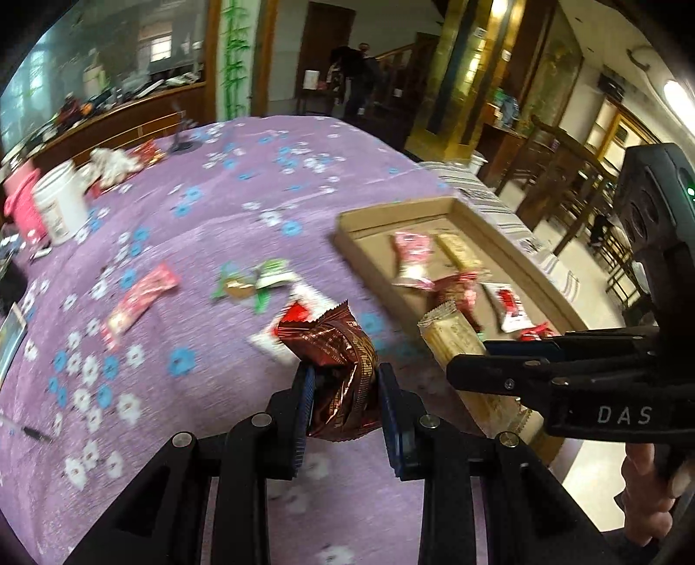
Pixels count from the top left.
[INFO] point (204, 272) or point (408, 210) nearer camera: point (204, 272)
[INFO] depth to point (241, 238) (meters): 0.274
[INFO] real distance point (530, 111) to point (204, 272) (meters): 3.691
[INFO] point (177, 157) depth (meters): 0.396
